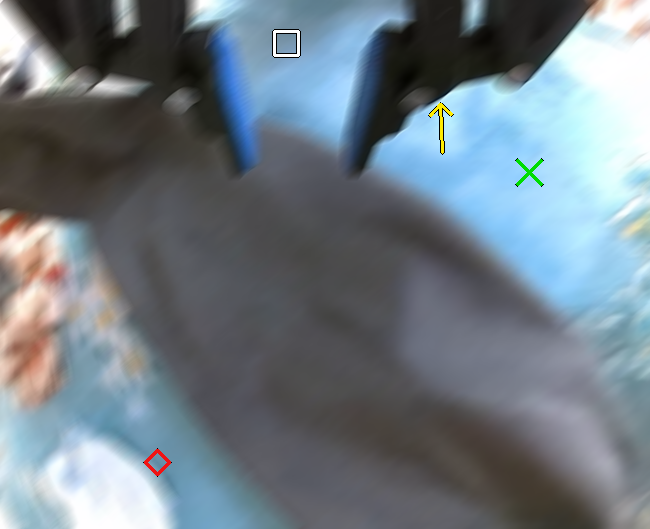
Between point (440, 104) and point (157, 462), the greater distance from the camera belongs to point (157, 462).
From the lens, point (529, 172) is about 18.0 cm away.
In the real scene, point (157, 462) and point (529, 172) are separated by 40.8 cm, point to point.
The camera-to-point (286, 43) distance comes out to 26.0 cm.
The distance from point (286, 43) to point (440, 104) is 15.6 cm.
